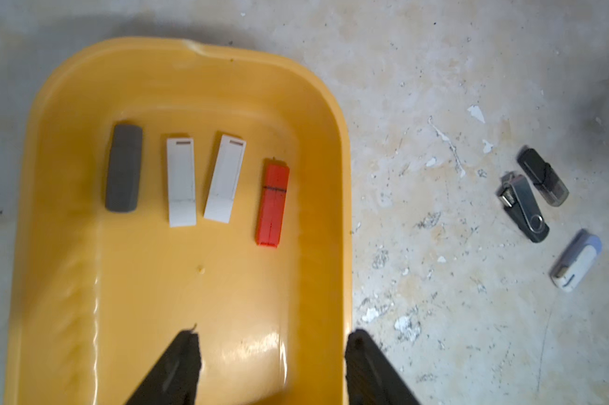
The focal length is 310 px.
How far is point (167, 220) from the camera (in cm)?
21.6
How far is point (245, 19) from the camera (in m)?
0.242
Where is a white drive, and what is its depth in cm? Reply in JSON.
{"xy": [181, 181], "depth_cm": 21.4}
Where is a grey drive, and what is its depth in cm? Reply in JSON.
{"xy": [124, 168], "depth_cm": 20.6}
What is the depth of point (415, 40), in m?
0.272
